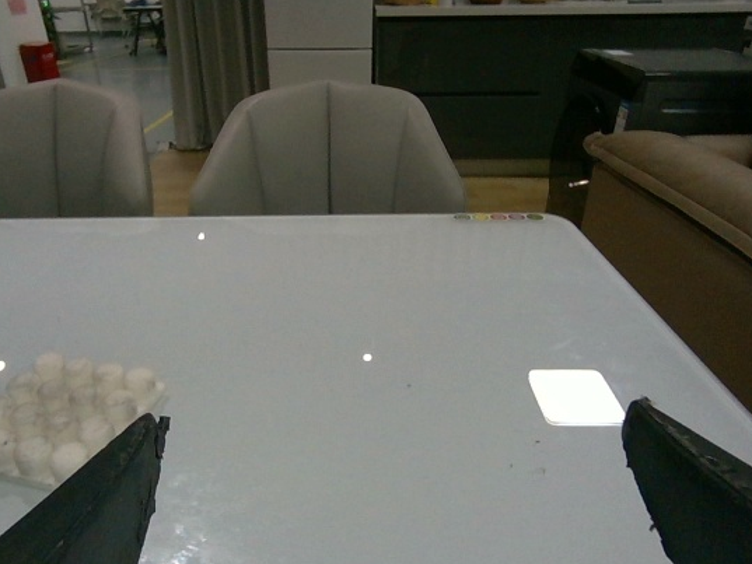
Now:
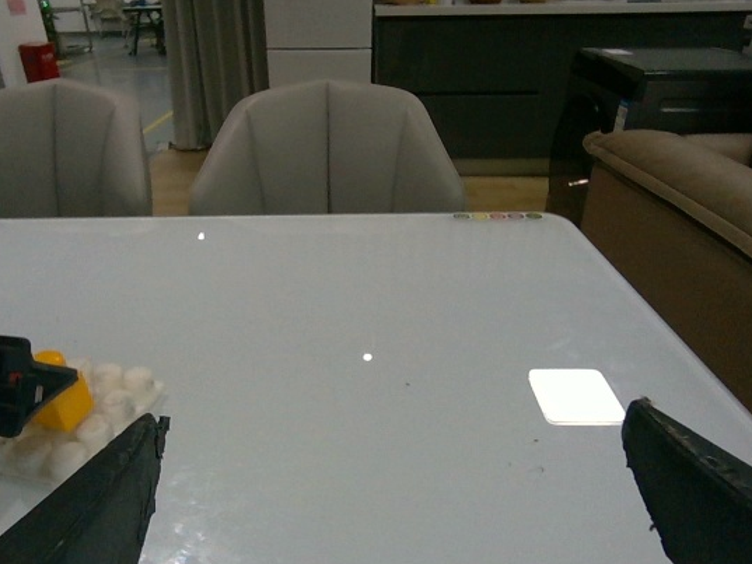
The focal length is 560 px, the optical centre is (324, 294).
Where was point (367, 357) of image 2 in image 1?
[367, 358]
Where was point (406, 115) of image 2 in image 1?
[407, 116]
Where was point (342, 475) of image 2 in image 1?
[343, 476]
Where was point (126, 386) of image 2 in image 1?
[128, 387]
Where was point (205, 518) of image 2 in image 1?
[206, 519]
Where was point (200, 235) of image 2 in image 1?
[201, 236]
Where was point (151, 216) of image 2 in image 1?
[152, 216]
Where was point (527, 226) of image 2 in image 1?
[527, 226]
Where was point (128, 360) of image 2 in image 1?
[129, 360]
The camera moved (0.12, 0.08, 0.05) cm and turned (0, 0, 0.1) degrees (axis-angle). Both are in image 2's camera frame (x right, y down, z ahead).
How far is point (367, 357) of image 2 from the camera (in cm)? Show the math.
Same point in image 1: (367, 358)
Lens distortion: small
With the camera's turn undone = (367, 358) rotated by (0, 0, -0.1) degrees = (367, 358)
Parallax in y = 358 - 357 = 1 px, too small to triangulate
Estimated depth ≈ 56.8 cm
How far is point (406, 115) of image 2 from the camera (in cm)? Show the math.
Same point in image 1: (407, 116)
Lens distortion: small
With the camera's turn undone = (407, 116) rotated by (0, 0, -0.1) degrees = (407, 116)
Parallax in x = 407 - 406 = 1 px, too small to triangulate
Estimated depth ≈ 95.8 cm
